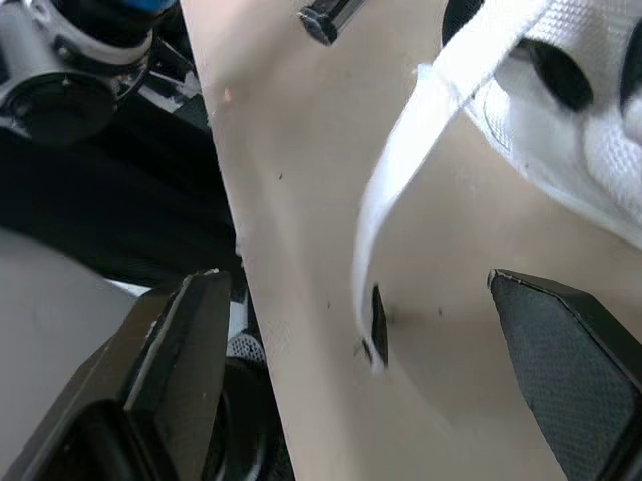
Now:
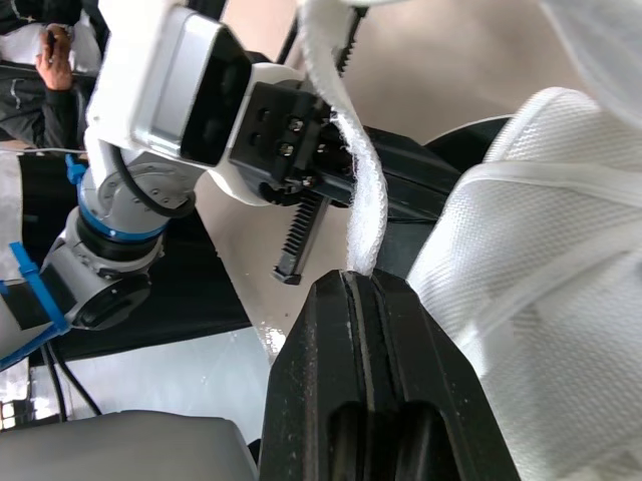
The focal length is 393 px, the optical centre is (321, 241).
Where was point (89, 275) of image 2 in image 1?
[38, 43]
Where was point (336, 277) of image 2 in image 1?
on the gripper
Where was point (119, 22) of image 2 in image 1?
out of view
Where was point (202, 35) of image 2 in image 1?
out of view
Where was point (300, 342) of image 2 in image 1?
on the gripper
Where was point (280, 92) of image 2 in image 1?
out of view
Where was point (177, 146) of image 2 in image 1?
out of view
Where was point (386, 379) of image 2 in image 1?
on the gripper
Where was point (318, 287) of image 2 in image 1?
on the gripper
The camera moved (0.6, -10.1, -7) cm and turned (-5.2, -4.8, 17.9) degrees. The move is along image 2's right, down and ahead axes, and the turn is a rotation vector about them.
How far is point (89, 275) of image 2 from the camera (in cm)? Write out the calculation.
In image 1: (38, 43)
Lens distortion: small
Without the rotation = (38, 43) rotated by (5.2, 4.8, -17.9) degrees = (25, 102)
Disparity in y = 102 − 275 = -173 px
Pixels from centre = 102 − 241 = -139 px
Depth = (focal length × move down − pixels from centre × move ahead) ÷ disparity = (393 × (-10.1) − (-139) × (-7)) ÷ (-173) = (-3969.3 − 973) ÷ (-173) = -4942.3 ÷ (-173) = 28.6 cm
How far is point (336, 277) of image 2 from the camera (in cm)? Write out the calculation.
In image 1: it moves with the camera, so can't triangulate
Depth ≈ 8.4 cm
